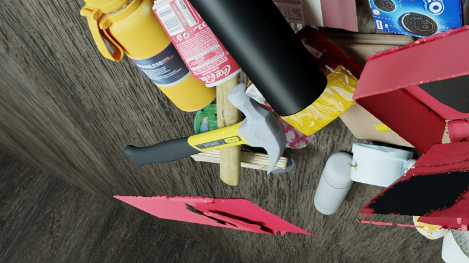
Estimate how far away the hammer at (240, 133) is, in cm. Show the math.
Opposite edges: (134, 165), (252, 99)
Real size across the view ≈ 18.7 cm
Size in the image = √((252 − 134)² + (165 − 99)²) = 135 px
Focal length ≈ 560 px
Depth = focal length × real size ÷ size in the image = 560 × 18.7 ÷ 135 = 77.6 cm
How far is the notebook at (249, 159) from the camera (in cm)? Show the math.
Opposite edges: (194, 154), (290, 170)
Real size across the view ≈ 16.6 cm
Size in the image = √((290 − 194)² + (170 − 154)²) = 97 px
Depth = focal length × real size ÷ size in the image = 560 × 16.6 ÷ 97 = 95.8 cm
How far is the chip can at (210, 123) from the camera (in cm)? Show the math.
Opposite edges: (194, 117), (313, 136)
Real size across the view ≈ 18.0 cm
Size in the image = √((313 − 194)² + (136 − 117)²) = 121 px
Depth = focal length × real size ÷ size in the image = 560 × 18.0 ÷ 121 = 83.3 cm
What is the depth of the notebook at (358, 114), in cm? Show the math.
Opposite edges: (359, 33), (359, 139)
Real size across the view ≈ 12.4 cm
Size in the image = 139 − 33 = 106 px
Depth = focal length × real size ÷ size in the image = 560 × 12.4 ÷ 106 = 65.5 cm
